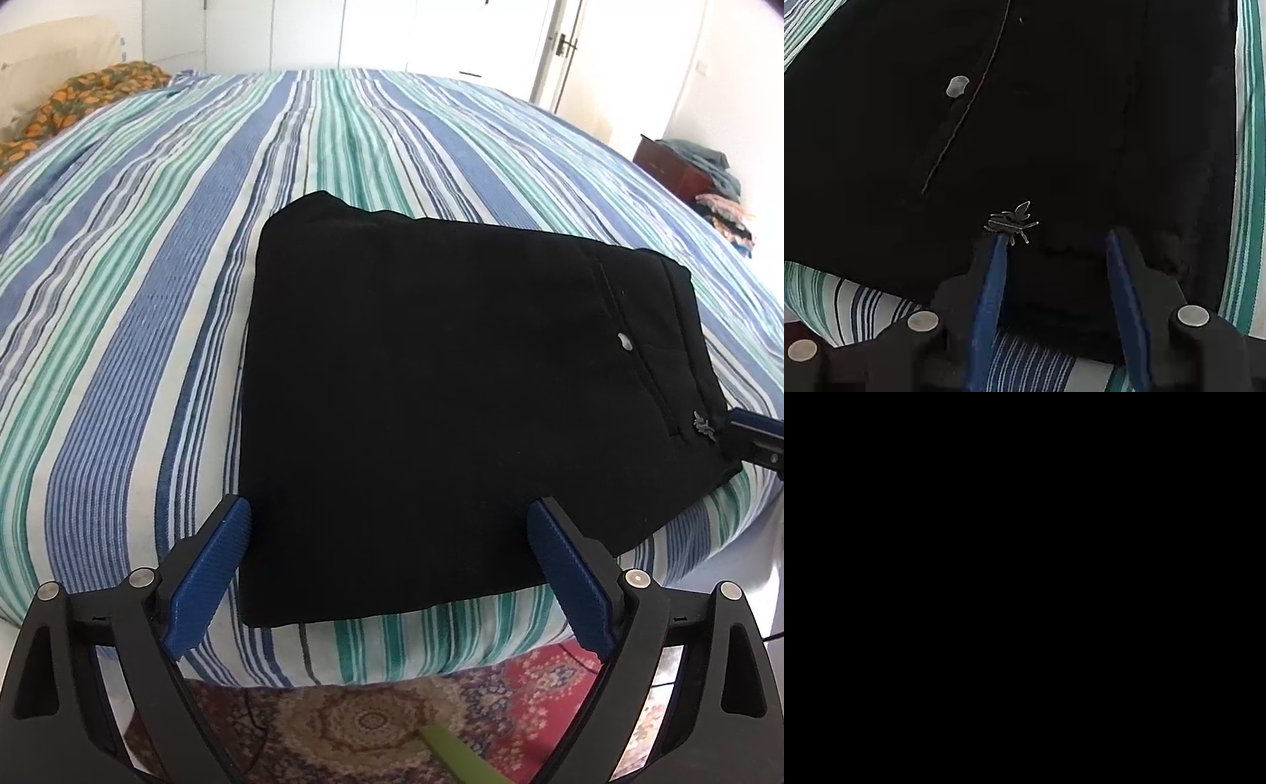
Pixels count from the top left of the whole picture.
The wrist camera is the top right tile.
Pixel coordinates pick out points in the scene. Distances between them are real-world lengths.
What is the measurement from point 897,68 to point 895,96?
0.070 feet

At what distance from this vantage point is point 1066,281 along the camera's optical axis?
0.132 metres

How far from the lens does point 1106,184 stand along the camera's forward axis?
13.7cm

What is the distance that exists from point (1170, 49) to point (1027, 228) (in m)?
0.090

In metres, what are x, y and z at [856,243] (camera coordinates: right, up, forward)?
(-0.071, -0.022, 0.163)

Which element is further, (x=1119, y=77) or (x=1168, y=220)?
(x=1119, y=77)

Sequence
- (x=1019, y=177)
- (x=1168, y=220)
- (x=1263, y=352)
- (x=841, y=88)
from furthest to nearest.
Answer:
(x=841, y=88), (x=1019, y=177), (x=1168, y=220), (x=1263, y=352)

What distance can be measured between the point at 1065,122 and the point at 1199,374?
10.7 cm

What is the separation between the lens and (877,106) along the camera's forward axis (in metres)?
0.193

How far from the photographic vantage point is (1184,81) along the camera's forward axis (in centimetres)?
14.2

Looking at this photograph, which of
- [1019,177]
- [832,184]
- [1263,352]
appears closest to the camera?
[1263,352]

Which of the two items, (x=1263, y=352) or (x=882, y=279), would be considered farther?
(x=882, y=279)

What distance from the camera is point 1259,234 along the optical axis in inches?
5.50

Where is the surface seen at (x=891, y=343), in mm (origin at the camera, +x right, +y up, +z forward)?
(-27, -30, 75)

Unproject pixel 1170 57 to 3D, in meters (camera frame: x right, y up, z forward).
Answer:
(0.057, 0.053, 0.147)

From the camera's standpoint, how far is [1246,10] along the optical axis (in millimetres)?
205

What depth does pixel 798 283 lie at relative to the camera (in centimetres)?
21.4

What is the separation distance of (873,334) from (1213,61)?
0.638ft

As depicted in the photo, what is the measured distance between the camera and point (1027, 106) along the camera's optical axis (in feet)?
0.521

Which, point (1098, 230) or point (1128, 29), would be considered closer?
point (1098, 230)

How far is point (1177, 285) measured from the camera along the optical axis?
3.58 inches

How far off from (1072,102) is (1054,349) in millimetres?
94

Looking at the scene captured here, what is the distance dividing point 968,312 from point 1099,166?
0.075 m
